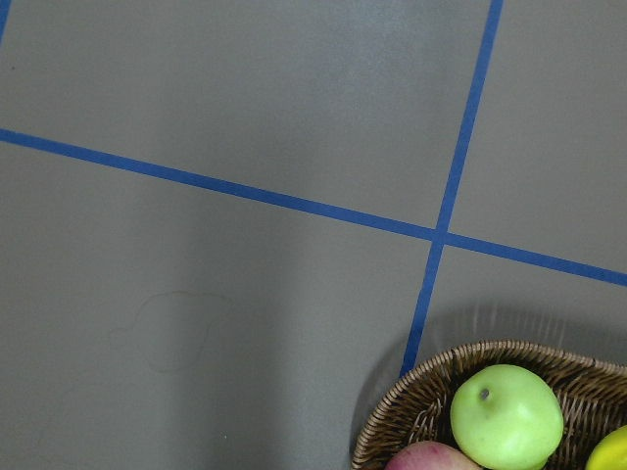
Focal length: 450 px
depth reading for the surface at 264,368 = 37.8 centimeters.
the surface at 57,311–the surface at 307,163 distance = 24.4 centimeters.
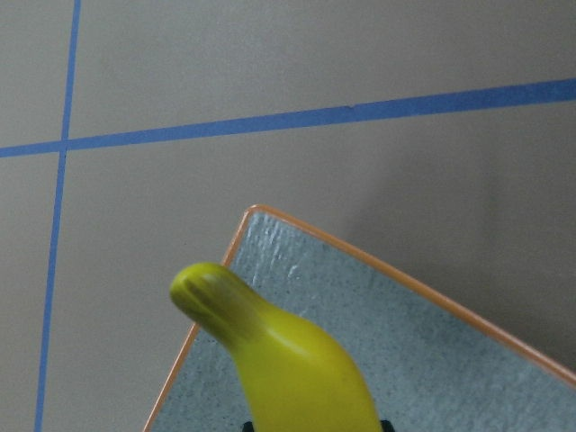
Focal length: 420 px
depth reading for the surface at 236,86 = 28.3 centimeters.
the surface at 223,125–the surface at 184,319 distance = 13.6 centimeters.
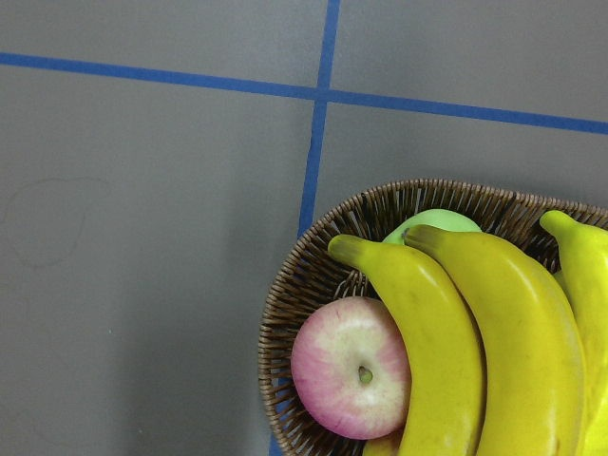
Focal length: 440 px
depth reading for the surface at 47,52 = 34.5 centimeters.
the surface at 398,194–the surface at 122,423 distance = 25.7 centimeters.
